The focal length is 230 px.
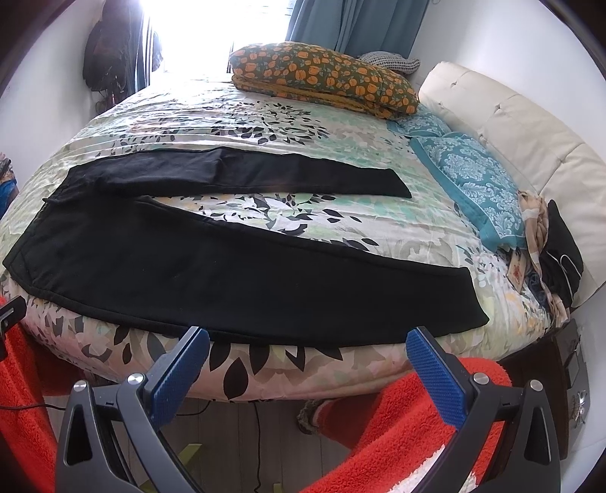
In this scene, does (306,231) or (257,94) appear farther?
(257,94)

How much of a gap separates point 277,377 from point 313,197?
34.5 centimetres

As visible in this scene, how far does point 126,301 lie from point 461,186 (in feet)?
2.985

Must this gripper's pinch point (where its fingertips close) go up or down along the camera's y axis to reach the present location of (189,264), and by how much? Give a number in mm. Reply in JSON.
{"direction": "up", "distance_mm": 31}

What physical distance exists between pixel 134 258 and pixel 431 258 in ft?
1.669

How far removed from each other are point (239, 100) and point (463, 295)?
1.044 meters

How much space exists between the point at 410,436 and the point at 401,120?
132.2 cm

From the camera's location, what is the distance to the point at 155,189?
0.346 metres

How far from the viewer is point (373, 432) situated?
8.44 inches

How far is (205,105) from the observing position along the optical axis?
71.1 centimetres

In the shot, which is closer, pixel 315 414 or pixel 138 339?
pixel 138 339

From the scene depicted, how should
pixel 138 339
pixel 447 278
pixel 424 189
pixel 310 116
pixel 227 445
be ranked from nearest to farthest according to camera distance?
pixel 138 339 → pixel 447 278 → pixel 227 445 → pixel 424 189 → pixel 310 116

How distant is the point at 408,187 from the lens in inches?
23.36

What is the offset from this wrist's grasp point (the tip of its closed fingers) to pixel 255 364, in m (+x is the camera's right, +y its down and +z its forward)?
(-0.059, 0.079, 0.110)

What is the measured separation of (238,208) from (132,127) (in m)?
0.605

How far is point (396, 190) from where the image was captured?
0.552 m

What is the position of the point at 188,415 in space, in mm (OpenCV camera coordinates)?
(-343, 447, 503)

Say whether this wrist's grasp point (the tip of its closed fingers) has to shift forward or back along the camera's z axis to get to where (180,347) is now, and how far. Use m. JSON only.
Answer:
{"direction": "back", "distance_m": 0.042}

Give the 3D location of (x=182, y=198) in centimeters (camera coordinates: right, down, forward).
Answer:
(-22.3, -11.2, 36.7)

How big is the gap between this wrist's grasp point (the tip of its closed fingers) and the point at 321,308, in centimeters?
16.3

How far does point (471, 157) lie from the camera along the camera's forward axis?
0.694 m

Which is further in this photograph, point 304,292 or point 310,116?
point 310,116

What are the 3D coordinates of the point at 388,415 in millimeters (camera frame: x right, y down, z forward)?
(96, 180, 216)

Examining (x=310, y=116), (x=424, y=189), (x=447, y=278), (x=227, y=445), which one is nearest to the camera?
(x=447, y=278)

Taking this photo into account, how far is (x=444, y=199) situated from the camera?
24.02 inches

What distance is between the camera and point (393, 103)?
3.011 feet

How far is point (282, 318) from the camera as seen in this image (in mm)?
268
